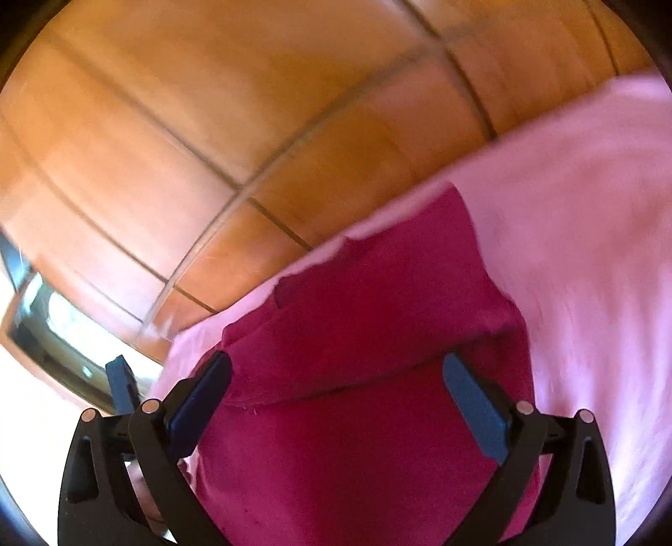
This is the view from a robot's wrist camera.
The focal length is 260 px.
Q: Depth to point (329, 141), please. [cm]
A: Approximately 34.4 centimeters.
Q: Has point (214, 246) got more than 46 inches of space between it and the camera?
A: No.
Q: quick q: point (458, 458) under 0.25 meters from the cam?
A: Yes.
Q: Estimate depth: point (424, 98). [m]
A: Approximately 0.281 meters.
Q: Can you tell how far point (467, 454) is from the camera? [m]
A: Approximately 0.113 meters.
